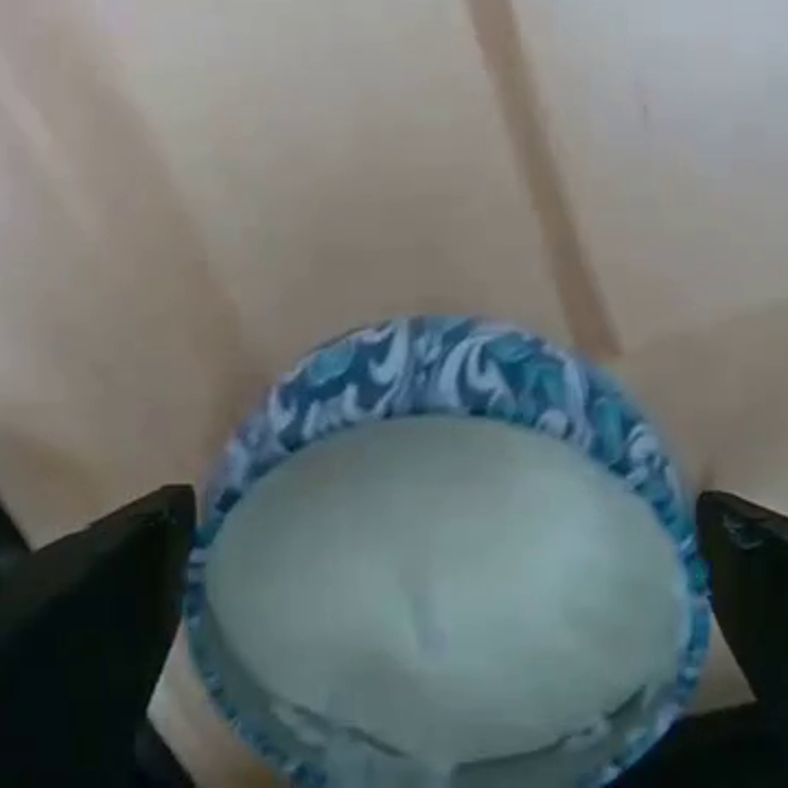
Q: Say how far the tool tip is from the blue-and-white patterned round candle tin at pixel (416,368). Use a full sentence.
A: The distance separating the blue-and-white patterned round candle tin at pixel (416,368) from the fingertips is 0.033 m.
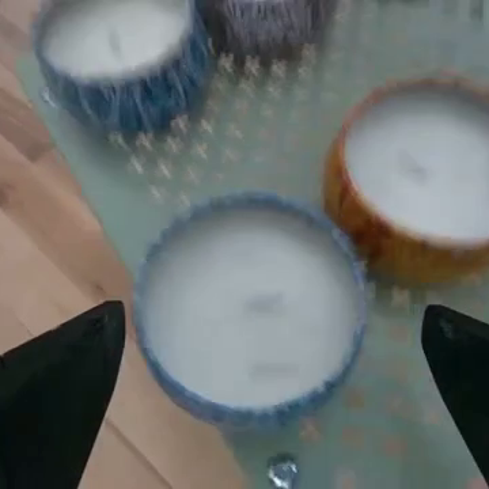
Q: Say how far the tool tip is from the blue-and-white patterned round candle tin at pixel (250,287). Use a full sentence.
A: The distance separating the blue-and-white patterned round candle tin at pixel (250,287) from the fingertips is 0.014 m.
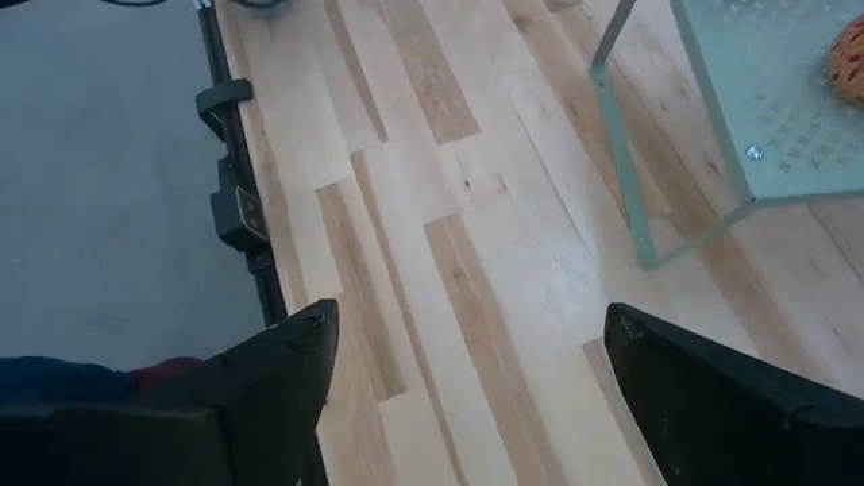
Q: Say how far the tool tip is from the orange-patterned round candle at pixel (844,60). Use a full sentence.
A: The distance separating the orange-patterned round candle at pixel (844,60) from the fingertips is 0.288 m.
